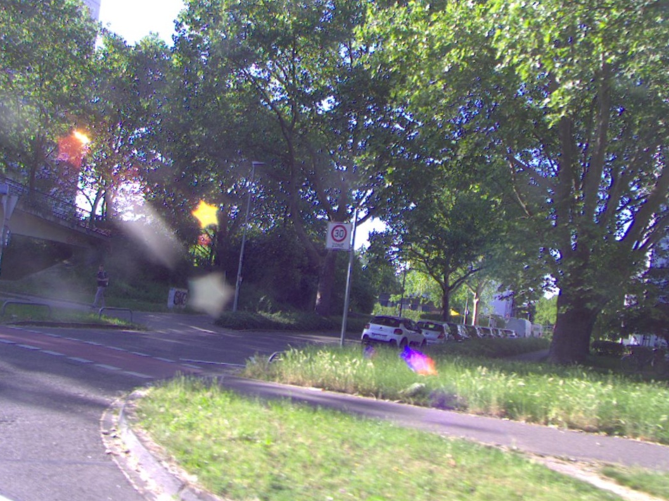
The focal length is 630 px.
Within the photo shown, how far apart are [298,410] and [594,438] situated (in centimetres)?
389

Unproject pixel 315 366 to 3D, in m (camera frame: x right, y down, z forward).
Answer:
(-0.36, 2.00, 11.06)

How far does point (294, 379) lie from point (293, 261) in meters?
36.3

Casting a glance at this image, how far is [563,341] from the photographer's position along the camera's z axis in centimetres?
2152

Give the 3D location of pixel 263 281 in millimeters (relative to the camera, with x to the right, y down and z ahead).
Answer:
(-4850, 2047, 42175)

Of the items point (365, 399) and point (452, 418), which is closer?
point (452, 418)

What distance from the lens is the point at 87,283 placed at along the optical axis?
30.8 m

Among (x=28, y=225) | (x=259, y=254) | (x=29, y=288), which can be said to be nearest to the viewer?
(x=29, y=288)

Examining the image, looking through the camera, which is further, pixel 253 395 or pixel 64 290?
pixel 64 290

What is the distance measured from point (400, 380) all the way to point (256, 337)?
13781mm

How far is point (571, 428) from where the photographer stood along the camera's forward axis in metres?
8.92

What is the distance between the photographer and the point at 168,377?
10030 millimetres

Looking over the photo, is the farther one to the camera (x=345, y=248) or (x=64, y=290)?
(x=64, y=290)

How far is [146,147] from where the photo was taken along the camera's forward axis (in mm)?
42131

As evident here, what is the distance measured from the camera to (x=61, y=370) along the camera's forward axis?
8.97 meters

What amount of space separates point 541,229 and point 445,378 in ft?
33.3

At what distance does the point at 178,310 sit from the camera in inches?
1165

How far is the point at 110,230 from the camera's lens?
3743 cm

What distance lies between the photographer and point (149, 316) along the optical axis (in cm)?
2536

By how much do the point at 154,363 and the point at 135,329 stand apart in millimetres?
8794

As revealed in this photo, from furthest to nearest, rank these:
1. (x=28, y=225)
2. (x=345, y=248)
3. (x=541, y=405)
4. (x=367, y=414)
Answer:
(x=28, y=225)
(x=345, y=248)
(x=541, y=405)
(x=367, y=414)

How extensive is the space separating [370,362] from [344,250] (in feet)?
12.7

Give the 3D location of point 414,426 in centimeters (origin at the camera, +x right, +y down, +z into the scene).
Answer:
(100, 214, 785)
